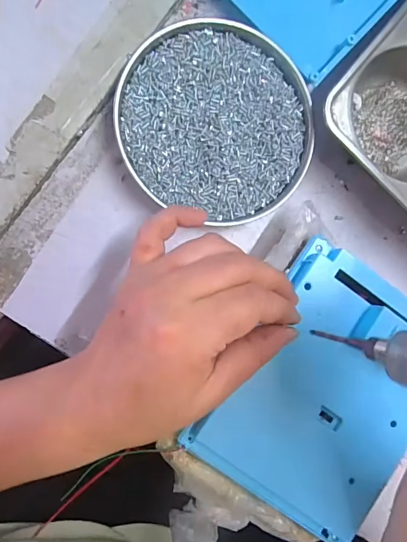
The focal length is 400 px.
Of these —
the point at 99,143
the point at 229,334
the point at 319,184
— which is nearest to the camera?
the point at 229,334

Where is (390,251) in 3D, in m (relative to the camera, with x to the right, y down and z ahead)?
(0.153, -0.016, 0.328)

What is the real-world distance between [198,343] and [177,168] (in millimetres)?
146

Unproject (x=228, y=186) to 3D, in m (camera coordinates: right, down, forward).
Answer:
(0.018, -0.060, 0.284)

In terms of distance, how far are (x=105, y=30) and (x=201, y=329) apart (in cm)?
22.3

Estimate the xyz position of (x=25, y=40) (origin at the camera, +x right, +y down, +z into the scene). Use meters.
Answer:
(-0.117, -0.152, 0.262)

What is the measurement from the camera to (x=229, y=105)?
0.282m

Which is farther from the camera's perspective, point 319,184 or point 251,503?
point 319,184

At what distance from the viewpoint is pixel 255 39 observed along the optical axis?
0.280m

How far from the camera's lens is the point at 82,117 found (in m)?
0.271

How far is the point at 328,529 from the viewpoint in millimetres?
253

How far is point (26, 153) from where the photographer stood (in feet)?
0.867

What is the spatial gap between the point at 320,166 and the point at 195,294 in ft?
0.618

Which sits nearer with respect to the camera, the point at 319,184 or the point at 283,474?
the point at 283,474

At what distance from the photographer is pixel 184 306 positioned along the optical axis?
180 mm

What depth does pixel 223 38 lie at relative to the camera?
10.83 inches

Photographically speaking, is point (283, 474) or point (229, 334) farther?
point (283, 474)

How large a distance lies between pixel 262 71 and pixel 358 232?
5.68 inches

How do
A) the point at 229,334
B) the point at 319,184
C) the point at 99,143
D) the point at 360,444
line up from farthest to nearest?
the point at 319,184 → the point at 99,143 → the point at 360,444 → the point at 229,334

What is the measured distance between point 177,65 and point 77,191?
4.31 inches

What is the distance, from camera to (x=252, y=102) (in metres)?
0.285

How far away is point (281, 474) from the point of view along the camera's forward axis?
253mm

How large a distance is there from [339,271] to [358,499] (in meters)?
0.142
